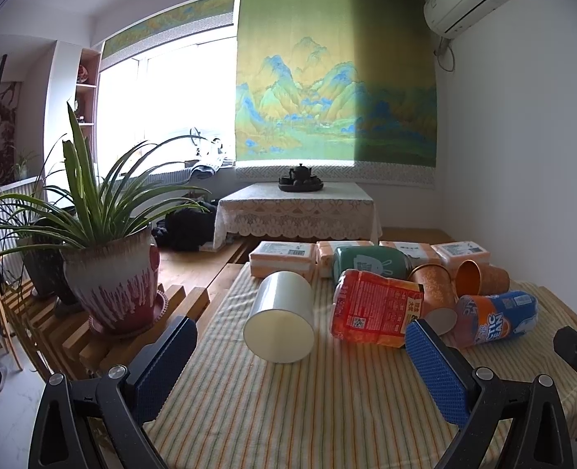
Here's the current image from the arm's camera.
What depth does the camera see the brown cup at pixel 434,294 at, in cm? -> 27.3 cm, roughly.
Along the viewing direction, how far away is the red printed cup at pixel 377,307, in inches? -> Roughly 9.5 in from the viewpoint.
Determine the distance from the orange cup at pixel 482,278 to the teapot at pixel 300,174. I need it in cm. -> Roughly 113.4 cm in a straight line.
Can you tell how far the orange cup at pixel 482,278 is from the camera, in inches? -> Depth: 11.5 in.
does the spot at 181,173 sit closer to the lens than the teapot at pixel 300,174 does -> nope
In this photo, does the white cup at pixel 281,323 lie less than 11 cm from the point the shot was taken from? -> nope
